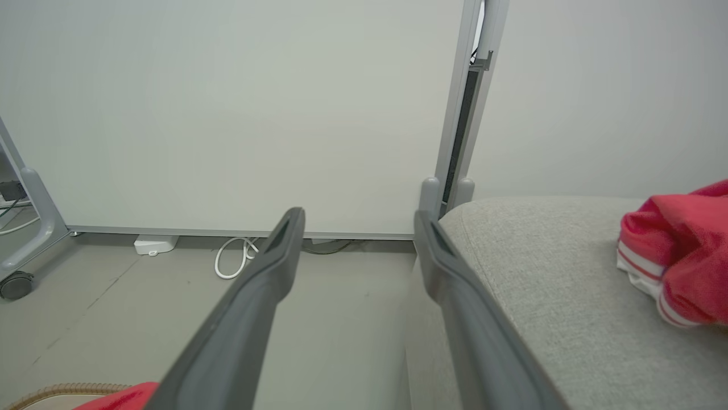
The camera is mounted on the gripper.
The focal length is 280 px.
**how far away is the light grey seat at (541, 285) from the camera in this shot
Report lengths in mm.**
216

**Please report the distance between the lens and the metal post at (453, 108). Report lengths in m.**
0.566

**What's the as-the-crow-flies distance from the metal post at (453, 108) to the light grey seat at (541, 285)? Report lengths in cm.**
43.7

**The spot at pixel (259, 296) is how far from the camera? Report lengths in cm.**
7.0

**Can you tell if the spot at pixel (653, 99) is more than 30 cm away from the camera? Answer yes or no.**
yes

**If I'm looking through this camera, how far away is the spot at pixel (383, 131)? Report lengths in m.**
0.589

